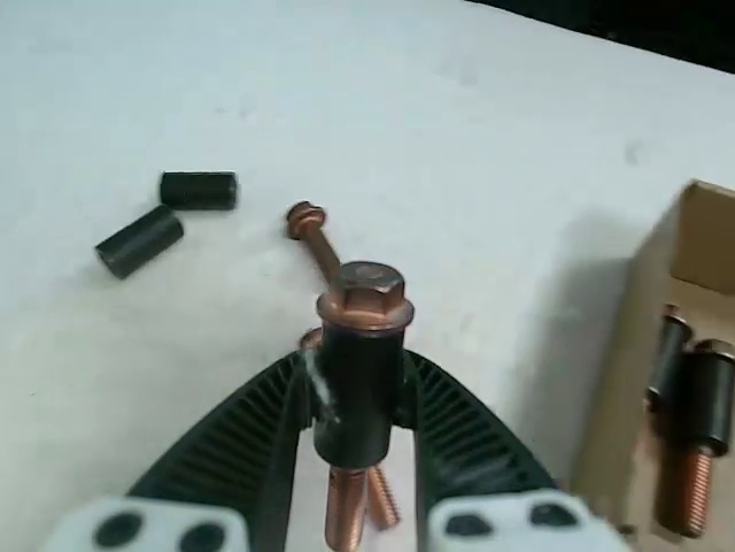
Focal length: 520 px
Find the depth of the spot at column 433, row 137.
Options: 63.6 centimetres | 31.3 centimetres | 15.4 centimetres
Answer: 31.3 centimetres
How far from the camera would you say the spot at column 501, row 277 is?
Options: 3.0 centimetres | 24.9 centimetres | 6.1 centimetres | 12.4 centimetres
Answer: 24.9 centimetres
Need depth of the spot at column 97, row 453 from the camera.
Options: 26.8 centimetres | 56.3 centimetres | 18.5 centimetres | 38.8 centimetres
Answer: 18.5 centimetres
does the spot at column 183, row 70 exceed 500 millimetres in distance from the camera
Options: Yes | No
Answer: No
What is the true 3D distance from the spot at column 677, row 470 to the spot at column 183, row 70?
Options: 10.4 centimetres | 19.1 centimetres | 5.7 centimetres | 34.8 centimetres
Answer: 34.8 centimetres
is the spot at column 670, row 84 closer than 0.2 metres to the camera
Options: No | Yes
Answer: No
